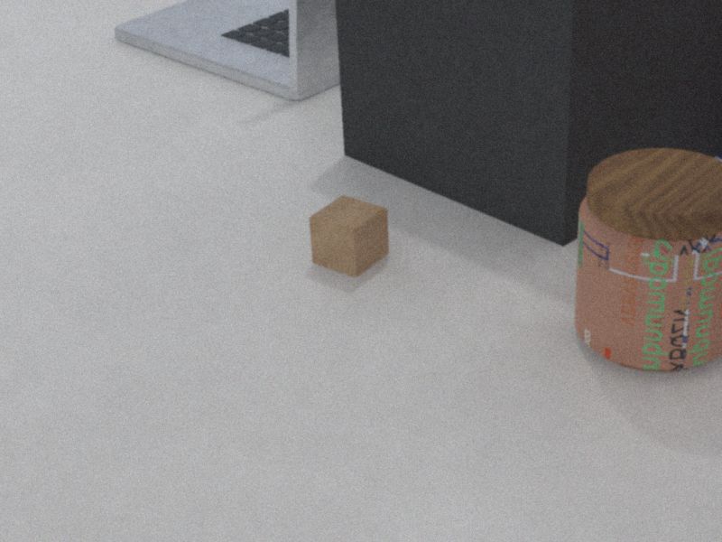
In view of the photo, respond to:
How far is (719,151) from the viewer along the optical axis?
2.942 feet

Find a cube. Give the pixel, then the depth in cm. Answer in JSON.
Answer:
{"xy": [349, 236], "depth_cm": 76.3}

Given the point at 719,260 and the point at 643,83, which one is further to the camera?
the point at 643,83

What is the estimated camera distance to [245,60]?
106.4cm

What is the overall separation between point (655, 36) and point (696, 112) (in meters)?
0.088

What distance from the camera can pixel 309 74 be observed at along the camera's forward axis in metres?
1.006

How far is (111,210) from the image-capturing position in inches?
34.19

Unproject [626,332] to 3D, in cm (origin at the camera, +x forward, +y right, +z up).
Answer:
(66.8, 13.9, -3.2)

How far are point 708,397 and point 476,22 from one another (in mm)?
270

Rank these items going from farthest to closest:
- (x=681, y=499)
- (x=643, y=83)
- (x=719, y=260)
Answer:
(x=643, y=83) > (x=719, y=260) > (x=681, y=499)

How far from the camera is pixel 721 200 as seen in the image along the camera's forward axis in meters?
0.642

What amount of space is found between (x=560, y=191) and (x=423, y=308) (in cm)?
11.6

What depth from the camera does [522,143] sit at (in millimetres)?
789

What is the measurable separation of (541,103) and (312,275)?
172 millimetres

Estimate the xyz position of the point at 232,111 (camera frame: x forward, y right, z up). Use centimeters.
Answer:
(100.3, -10.1, 12.5)

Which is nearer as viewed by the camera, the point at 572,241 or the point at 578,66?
the point at 578,66

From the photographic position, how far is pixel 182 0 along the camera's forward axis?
123.9cm

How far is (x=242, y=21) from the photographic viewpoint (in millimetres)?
1145
